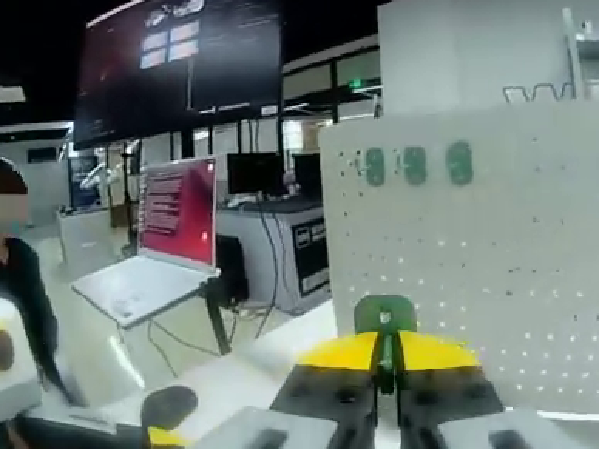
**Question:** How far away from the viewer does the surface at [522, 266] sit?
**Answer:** 0.9 feet

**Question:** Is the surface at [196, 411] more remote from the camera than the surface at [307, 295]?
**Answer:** no

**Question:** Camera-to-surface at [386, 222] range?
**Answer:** 1.2 feet

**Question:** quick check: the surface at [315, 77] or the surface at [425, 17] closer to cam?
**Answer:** the surface at [425, 17]

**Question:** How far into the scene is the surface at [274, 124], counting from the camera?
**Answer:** 15.7 feet

